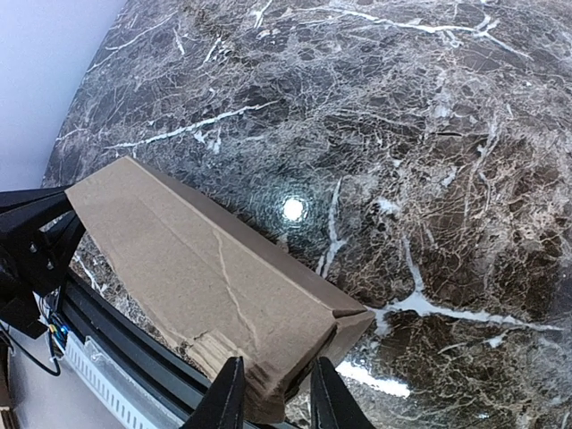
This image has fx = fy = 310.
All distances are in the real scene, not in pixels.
Input: The point at (406, 33) to the point at (60, 123), how far?
Output: approximately 25.8 inches
Input: Let me know the depth of the point at (158, 323).
Output: approximately 4.2 inches
Input: Give the depth of the point at (128, 44) relative to the camera.
Output: approximately 17.8 inches
Input: Estimate the distance from the camera to the point at (386, 255).
Output: approximately 7.4 inches
Input: Tell me: the point at (452, 119) or the point at (310, 312), which is nearer the camera?
Output: the point at (310, 312)
Input: closer one? the point at (406, 33) / the point at (60, 123)
Output: the point at (406, 33)
Input: The point at (158, 323) from the point at (386, 255), distance?
Output: approximately 5.6 inches
Input: How far is the point at (128, 44) from the point at (310, 312)?
Output: approximately 22.3 inches
